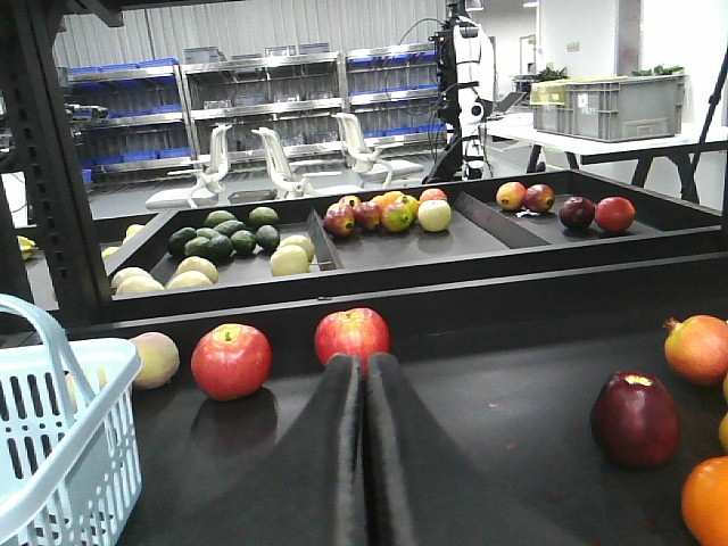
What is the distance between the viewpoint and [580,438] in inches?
22.81

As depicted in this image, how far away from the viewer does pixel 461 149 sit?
2480mm

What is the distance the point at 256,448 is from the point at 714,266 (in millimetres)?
717

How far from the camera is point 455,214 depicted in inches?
61.60

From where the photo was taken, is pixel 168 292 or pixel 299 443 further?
pixel 168 292

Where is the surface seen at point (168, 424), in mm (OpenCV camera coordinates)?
(-230, 202, 682)

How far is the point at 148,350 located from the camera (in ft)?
2.46

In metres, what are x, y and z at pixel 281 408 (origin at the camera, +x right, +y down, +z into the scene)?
(-0.097, 0.187, 0.691)

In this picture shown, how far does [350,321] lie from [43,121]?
49.2cm

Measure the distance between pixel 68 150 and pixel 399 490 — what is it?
0.88m

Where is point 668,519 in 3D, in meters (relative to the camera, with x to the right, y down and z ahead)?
(0.254, 0.217, 0.467)

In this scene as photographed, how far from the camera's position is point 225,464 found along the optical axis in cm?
59.7

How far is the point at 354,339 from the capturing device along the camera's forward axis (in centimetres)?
70.1

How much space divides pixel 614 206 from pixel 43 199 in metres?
1.06

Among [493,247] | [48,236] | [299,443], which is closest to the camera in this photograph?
[299,443]

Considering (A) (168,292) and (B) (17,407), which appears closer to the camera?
(B) (17,407)

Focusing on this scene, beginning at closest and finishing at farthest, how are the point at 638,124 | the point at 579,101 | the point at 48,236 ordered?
the point at 48,236, the point at 638,124, the point at 579,101

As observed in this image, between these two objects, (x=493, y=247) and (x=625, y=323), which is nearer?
(x=625, y=323)

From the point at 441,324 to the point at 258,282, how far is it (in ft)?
1.00

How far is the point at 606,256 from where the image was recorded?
37.75 inches

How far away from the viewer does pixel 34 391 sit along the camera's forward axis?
0.57 meters

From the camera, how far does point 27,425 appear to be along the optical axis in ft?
1.86

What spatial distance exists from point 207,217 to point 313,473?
1.54 metres
